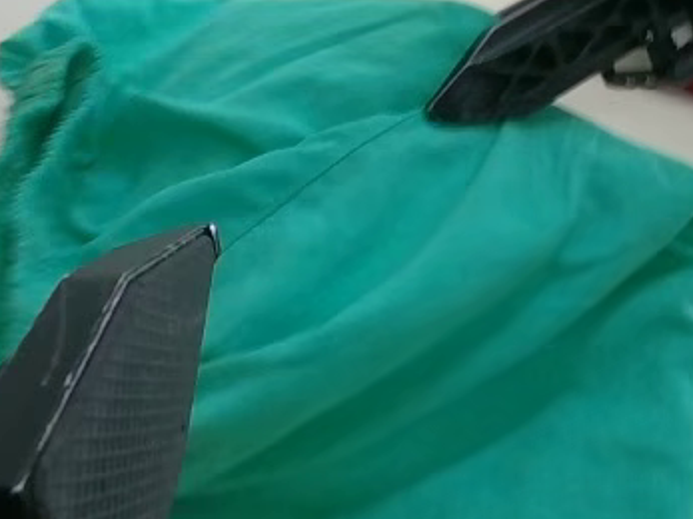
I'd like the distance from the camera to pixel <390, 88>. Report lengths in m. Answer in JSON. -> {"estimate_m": 0.234}
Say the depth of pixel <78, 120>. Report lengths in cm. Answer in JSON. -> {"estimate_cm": 22.5}
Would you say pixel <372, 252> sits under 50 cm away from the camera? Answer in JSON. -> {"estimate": true}
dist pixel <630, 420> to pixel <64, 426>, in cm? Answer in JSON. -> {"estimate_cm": 18.1}
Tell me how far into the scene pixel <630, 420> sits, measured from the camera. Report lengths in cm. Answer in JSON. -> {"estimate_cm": 21.2}
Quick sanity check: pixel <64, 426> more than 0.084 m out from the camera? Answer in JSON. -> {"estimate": false}
